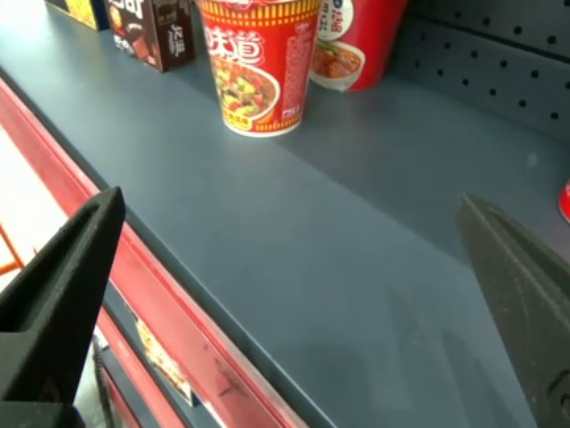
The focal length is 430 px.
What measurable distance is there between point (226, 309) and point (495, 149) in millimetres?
211

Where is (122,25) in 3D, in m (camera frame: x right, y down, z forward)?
(-0.147, -0.169, 0.377)

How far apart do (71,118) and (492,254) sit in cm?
32.0

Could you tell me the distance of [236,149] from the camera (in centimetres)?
29.7

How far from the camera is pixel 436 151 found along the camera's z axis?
0.968 ft

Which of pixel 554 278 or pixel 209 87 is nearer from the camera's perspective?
pixel 554 278

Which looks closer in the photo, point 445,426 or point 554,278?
point 554,278

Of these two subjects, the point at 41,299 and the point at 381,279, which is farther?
the point at 381,279

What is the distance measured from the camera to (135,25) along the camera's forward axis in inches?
14.24

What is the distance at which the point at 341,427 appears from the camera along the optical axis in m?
0.17

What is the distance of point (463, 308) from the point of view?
0.688 ft

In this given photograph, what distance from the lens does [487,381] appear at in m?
0.18

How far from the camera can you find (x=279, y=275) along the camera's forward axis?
225 millimetres

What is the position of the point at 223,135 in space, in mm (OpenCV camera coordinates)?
(-45, -57, 309)

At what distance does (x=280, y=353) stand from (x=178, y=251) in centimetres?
8.2

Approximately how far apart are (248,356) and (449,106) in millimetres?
246

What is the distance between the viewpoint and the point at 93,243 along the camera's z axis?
0.10 metres
